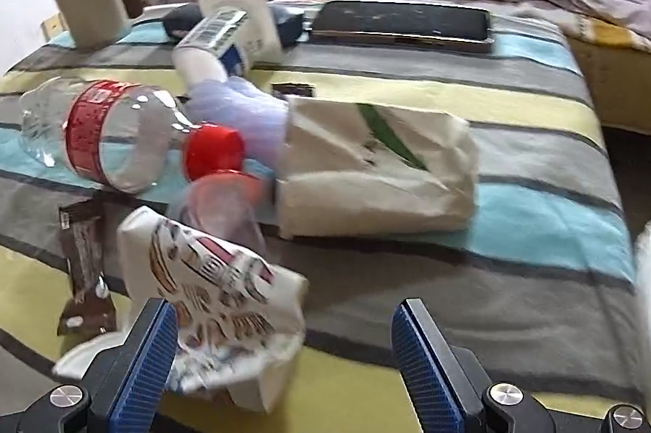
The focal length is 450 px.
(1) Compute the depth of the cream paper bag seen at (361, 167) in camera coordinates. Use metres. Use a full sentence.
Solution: The camera is separated from the cream paper bag seen at (361, 167) by 0.172 metres.
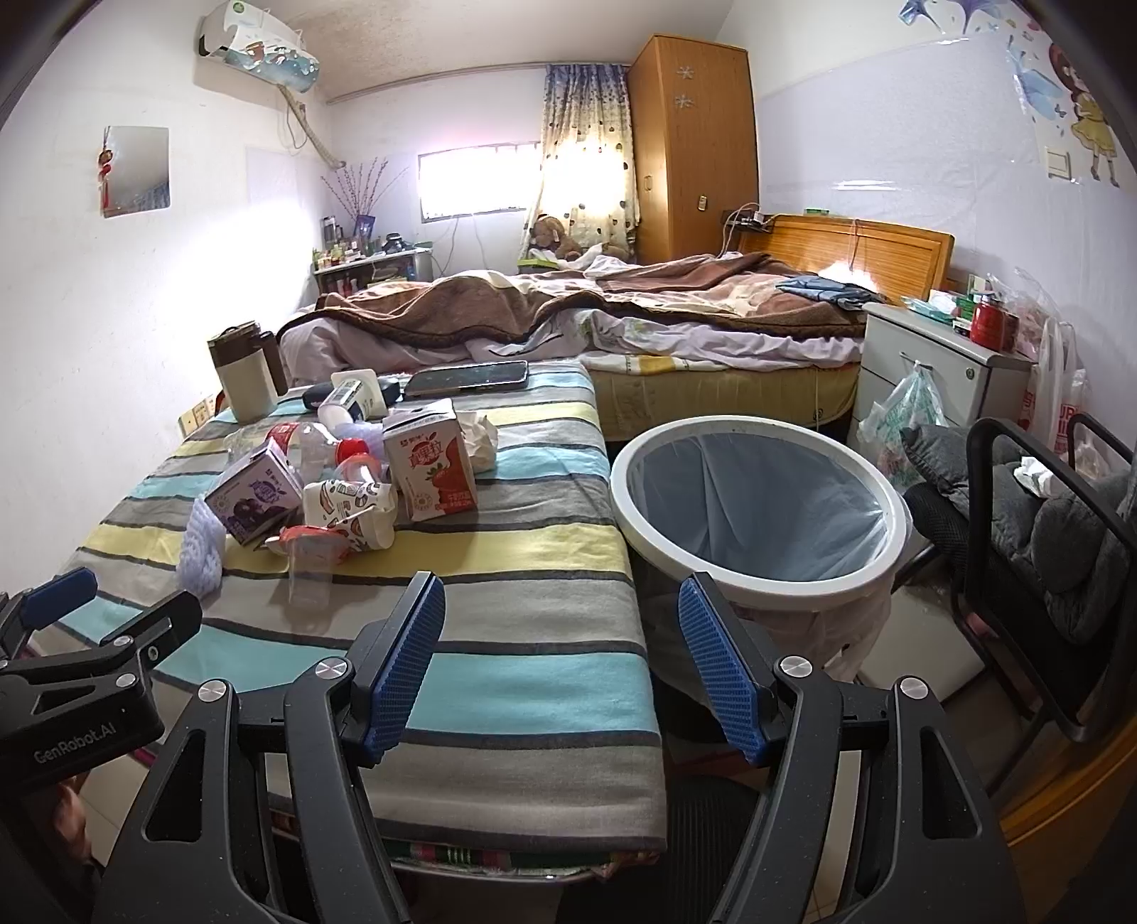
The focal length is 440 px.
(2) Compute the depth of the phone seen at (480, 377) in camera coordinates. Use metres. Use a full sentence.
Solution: The camera is separated from the phone seen at (480, 377) by 0.539 metres.
